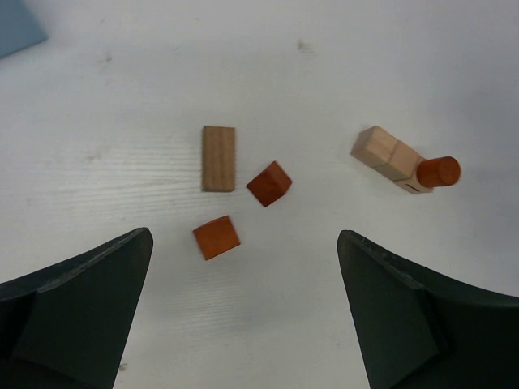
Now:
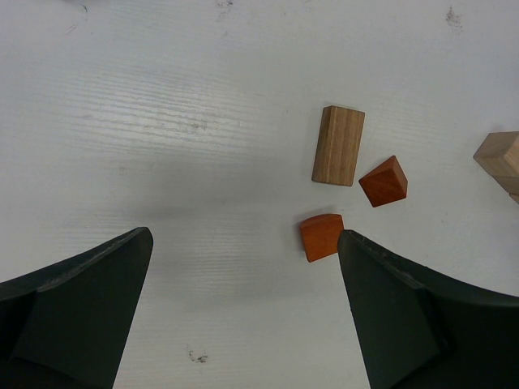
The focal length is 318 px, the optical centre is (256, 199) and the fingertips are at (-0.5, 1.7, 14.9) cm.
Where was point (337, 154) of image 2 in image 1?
[216, 165]
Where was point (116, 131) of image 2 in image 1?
[20, 170]
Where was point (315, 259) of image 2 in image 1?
[210, 257]
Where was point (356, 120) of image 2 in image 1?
[228, 135]
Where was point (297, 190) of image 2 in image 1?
[189, 200]
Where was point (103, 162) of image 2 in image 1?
[12, 197]
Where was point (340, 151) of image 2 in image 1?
[218, 162]
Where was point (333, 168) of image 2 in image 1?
[215, 177]
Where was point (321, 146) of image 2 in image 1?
[203, 160]
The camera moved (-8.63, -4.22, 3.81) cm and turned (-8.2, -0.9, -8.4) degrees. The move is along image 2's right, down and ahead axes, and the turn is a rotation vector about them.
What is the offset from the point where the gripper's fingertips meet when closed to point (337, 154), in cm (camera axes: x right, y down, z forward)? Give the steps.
Match in image 1: (216, 165)
Lens distortion: small
Corrected for the turn = (216, 165) rotated by (8.2, 0.9, 8.4) degrees = (229, 113)
Disparity in x = 229 - 337 = -108 px
Pixels from centre = 229 - 256 = -27 px
Depth = (focal length × move right - pixels from centre × move ahead) / disparity = (318 × (-8.63) - (-27) × 3.81) / (-108) = (-2744.34 - (-102.87)) / (-108) = -2641.47 / (-108) = 24.5 cm
Right of the camera = (x - centre x) × depth / focal length = (337 - 256) × 24.5 / 318 = 6.2 cm
Down from the camera = (y - centre y) × depth / focal length = (154 - 199) × 24.5 / 318 = -3.5 cm
From the fingertips = (right, down, depth) - fingertips = (6.2, -3.5, 24.5) - (-0.5, 1.7, 14.9) = (6.7, -5.2, 9.6) cm
Between the fingers? no
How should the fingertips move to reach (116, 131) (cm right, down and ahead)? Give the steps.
Match in image 1: (20, 170)
Lens distortion: small
Corrected for the turn = (20, 170) rotated by (8.2, 0.9, 8.4) degrees = (31, 89)
Disparity in x = 31 - 116 = -85 px
Pixels from centre = 31 - 256 = -225 px
Depth = (focal length × move right - pixels from centre × move ahead) / disparity = (318 × (-8.63) - (-225) × 3.81) / (-85) = (-2744.34 - (-857.25)) / (-85) = -1887.09 / (-85) = 22.2 cm
Right of the camera = (x - centre x) × depth / focal length = (116 - 256) × 22.2 / 318 = -9.8 cm
Down from the camera = (y - centre y) × depth / focal length = (131 - 199) × 22.2 / 318 = -4.7 cm
From the fingertips = (right, down, depth) - fingertips = (-9.8, -4.7, 22.2) - (-0.5, 1.7, 14.9) = (-9.3, -6.4, 7.3) cm
Between the fingers? no
